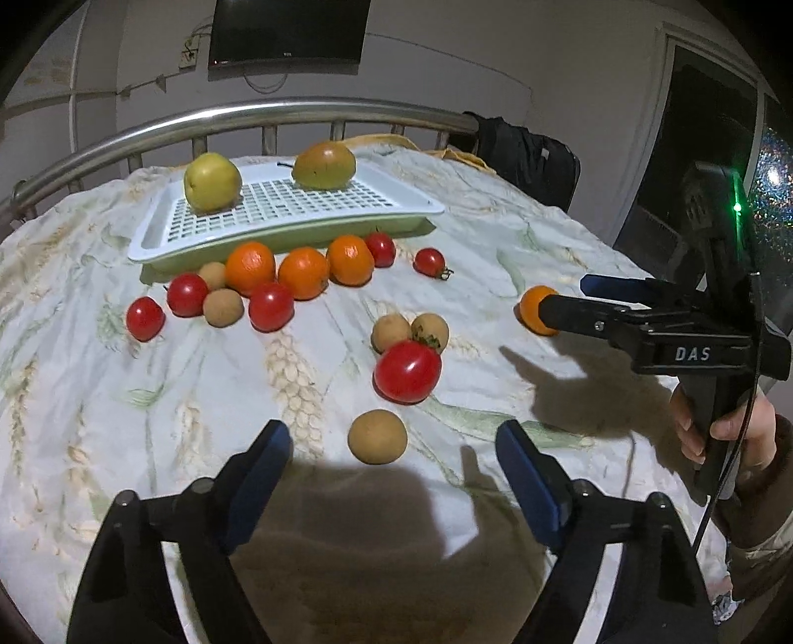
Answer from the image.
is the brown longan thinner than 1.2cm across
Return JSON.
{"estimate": false}

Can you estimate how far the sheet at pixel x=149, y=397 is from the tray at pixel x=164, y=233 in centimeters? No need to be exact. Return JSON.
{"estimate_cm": 21}

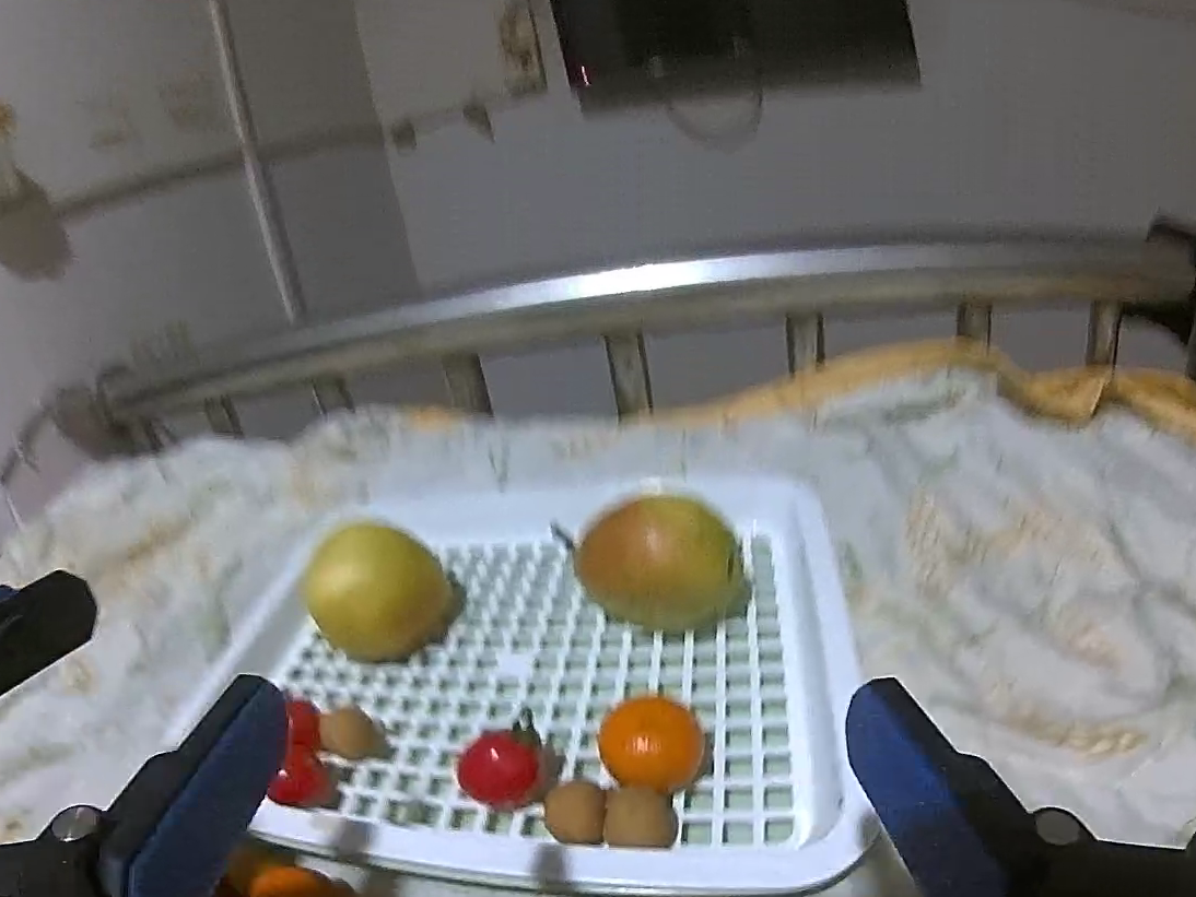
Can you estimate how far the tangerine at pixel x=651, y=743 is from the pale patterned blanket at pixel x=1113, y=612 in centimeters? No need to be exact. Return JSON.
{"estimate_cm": 25}

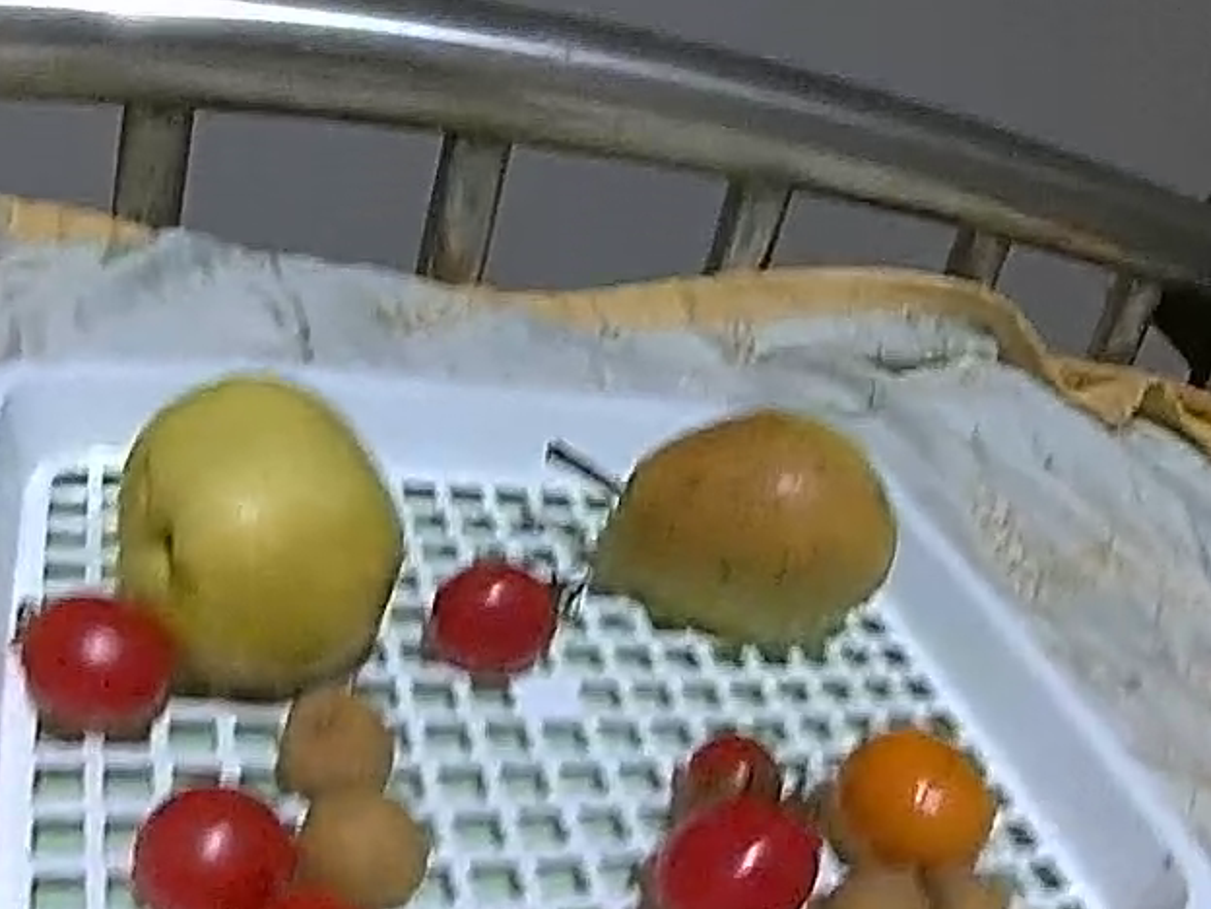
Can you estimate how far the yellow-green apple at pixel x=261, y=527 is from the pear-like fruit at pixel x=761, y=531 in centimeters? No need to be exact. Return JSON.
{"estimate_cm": 14}

